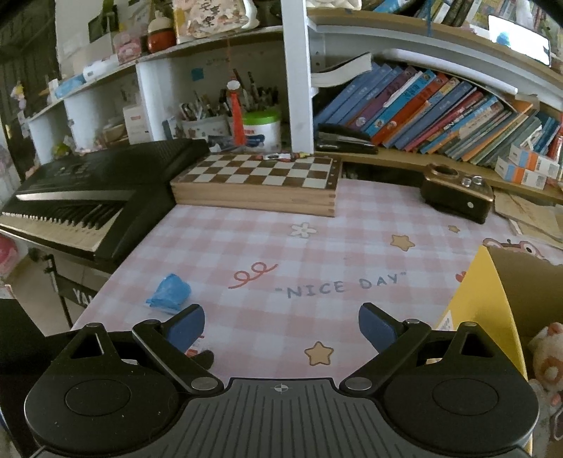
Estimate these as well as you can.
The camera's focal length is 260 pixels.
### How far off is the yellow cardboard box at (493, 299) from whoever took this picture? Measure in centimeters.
12.5 centimeters.

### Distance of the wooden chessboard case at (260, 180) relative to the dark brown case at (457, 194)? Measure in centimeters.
32.5 centimeters.

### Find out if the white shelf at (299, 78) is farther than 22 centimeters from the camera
Yes.

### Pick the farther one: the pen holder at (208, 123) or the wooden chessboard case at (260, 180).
The pen holder.

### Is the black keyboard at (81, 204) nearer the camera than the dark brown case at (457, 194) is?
No.

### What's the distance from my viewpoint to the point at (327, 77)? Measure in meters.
0.420 meters.

